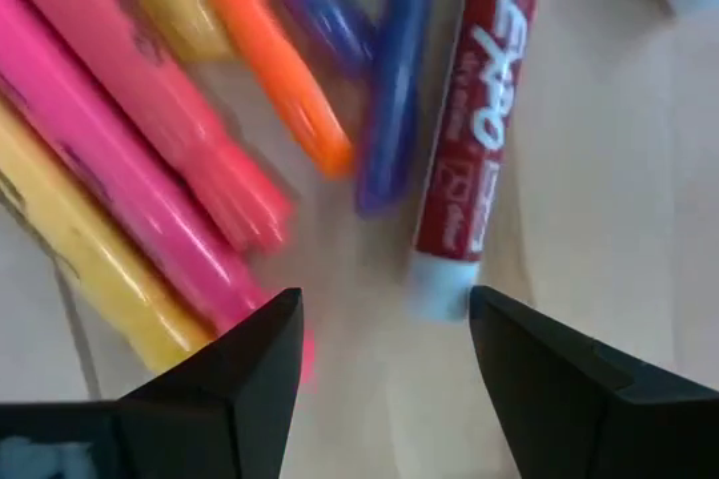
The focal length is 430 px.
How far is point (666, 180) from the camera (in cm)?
12.0
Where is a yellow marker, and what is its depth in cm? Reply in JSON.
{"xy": [57, 218], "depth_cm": 10.1}
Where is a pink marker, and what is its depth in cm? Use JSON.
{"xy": [144, 127], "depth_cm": 10.0}
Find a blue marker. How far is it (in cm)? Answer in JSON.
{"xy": [389, 113], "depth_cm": 10.8}
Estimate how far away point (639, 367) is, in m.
0.067
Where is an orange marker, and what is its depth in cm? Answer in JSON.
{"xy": [285, 80], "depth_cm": 10.5}
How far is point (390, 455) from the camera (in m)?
0.132
